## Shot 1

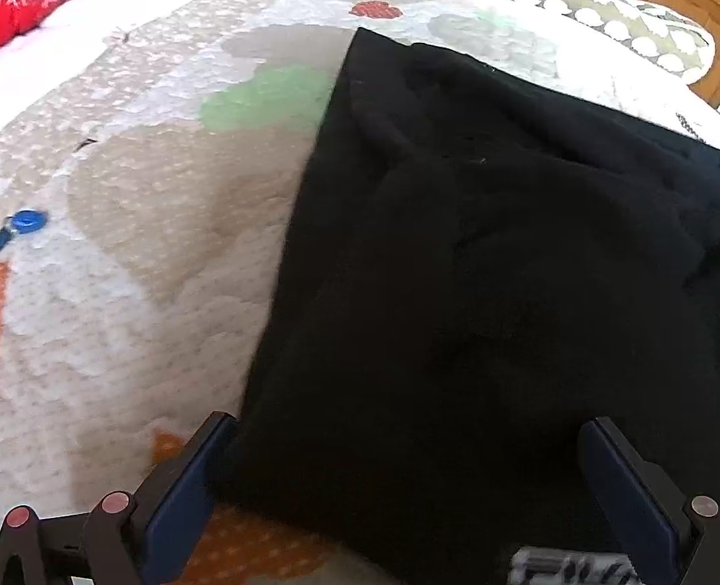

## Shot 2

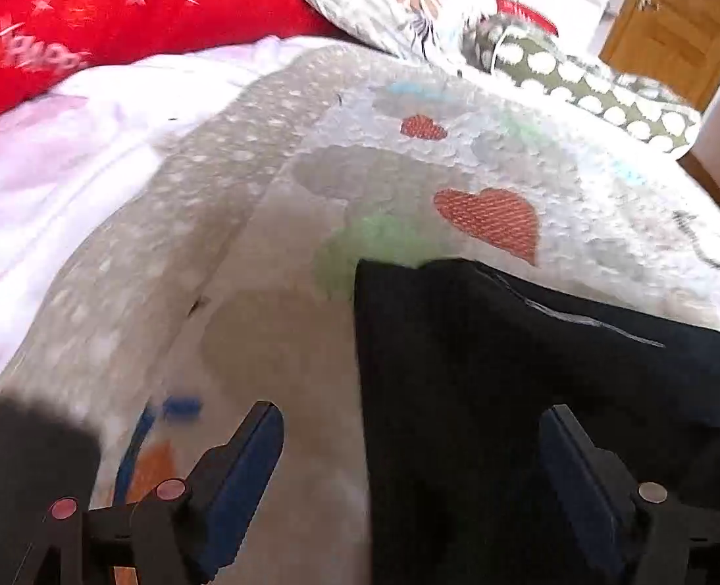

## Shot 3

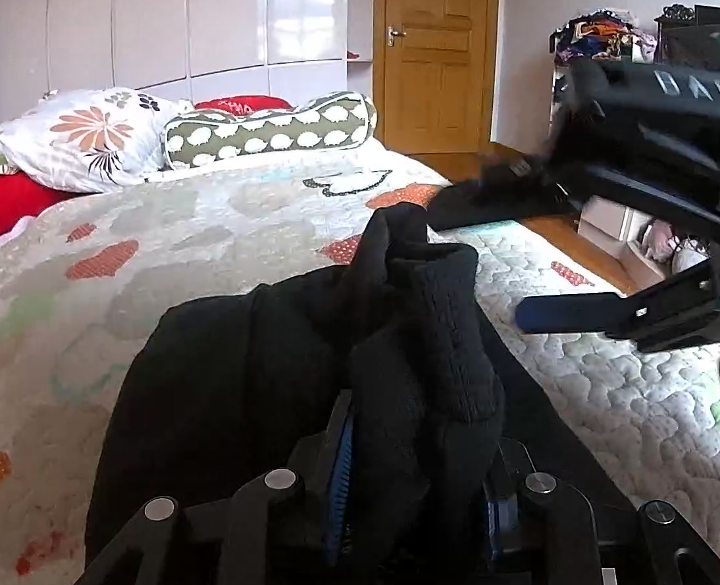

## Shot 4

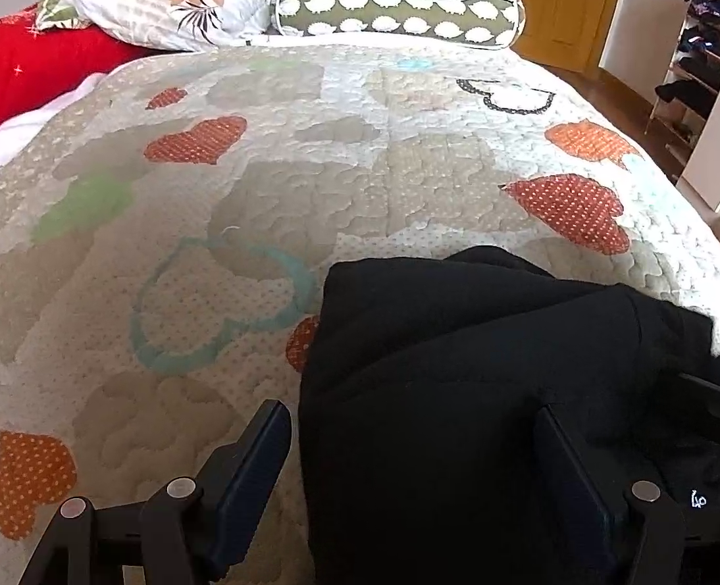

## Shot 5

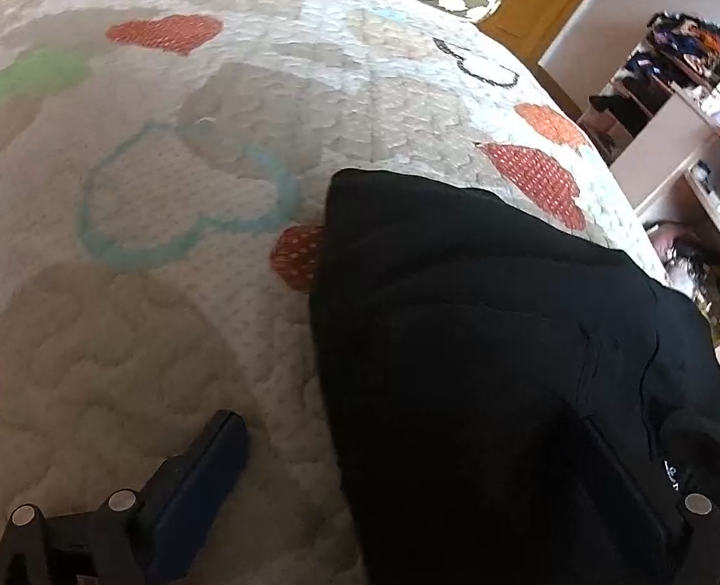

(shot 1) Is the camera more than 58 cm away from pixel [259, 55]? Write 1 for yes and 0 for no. 0
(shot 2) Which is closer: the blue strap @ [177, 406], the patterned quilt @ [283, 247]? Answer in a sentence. In the depth comparison of the blue strap @ [177, 406] and the patterned quilt @ [283, 247], the closer one is the blue strap.
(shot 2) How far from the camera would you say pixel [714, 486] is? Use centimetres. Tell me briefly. Along the camera's viewing axis, pixel [714, 486] is 16 cm out.
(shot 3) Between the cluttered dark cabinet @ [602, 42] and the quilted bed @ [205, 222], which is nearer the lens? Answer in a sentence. Looking at the quilted bed @ [205, 222] and the cluttered dark cabinet @ [602, 42], what sits nearer the lens is the quilted bed.
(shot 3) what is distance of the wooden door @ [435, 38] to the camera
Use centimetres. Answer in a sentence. From the lens, the wooden door @ [435, 38] is about 253 cm away.
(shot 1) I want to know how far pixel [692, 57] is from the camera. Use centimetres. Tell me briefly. In camera coordinates, pixel [692, 57] has a depth of 38 cm.
